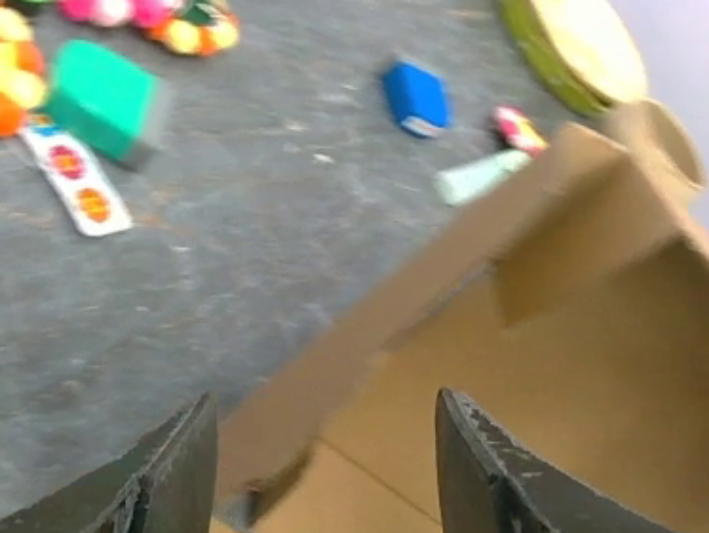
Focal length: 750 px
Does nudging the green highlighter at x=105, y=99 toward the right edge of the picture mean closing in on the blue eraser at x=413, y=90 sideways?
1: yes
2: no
1
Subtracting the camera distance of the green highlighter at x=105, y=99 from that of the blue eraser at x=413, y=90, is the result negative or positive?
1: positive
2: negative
1
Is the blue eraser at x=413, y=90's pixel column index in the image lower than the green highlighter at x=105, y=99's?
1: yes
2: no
2
